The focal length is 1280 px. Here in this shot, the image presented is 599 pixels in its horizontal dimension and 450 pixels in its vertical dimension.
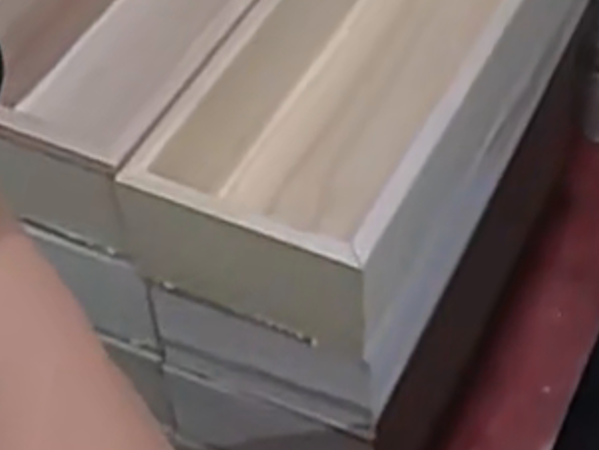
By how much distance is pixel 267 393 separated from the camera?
55.3 centimetres

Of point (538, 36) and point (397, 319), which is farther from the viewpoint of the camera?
point (538, 36)

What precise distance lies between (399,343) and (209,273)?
3.28 inches

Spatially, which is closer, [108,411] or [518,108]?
[108,411]

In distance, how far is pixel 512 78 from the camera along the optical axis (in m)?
0.557

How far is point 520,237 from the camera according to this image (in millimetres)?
748

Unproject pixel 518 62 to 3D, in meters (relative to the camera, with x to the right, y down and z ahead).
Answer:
(0.097, -0.072, 0.560)

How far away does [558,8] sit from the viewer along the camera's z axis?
1.955 feet

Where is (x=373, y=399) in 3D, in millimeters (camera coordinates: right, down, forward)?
(30, 71, 523)

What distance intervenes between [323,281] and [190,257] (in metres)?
0.059

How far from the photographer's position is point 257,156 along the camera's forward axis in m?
0.547

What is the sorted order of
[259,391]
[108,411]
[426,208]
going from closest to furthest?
[108,411] < [426,208] < [259,391]

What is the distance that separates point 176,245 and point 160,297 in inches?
1.66

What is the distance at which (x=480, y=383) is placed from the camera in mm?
705

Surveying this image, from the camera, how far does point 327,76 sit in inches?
22.82

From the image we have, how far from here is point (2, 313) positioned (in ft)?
1.046

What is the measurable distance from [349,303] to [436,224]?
0.070m

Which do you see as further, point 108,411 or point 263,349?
point 263,349

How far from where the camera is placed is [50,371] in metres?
0.324

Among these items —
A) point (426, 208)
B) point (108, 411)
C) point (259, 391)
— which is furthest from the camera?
point (259, 391)

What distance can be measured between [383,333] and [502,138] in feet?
0.415

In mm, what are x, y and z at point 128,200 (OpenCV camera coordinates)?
(-63, -9, 490)

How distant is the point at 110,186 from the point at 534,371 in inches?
12.14
